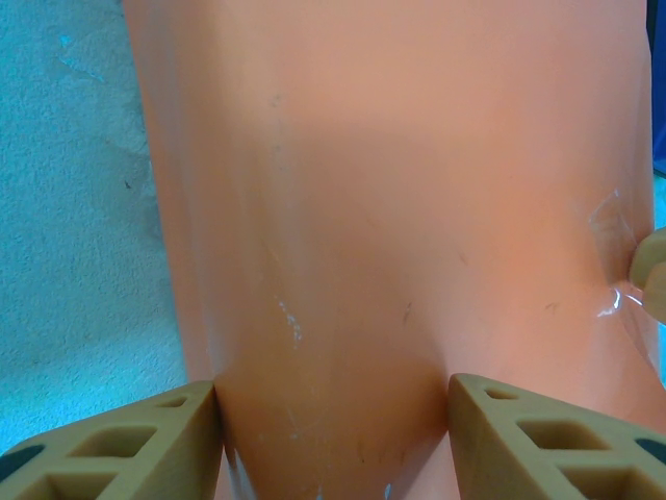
The surface at [27, 39] sits 10.2 cm from the camera.
The segment joining the surface at [342, 422] and the surface at [291, 219] has a length of 4.0 cm.
The depth at the surface at [342, 422] is 7.8 cm.
From the lens, the surface at [106, 166] is about 11.2 cm away.
Looking through the camera, the surface at [176, 349] is about 12.4 cm away.
The distance from the camera to the surface at [291, 219] is 7.5 cm.
Of the surface at [238, 143] and the surface at [133, 370], the one nearer the lens is the surface at [238, 143].
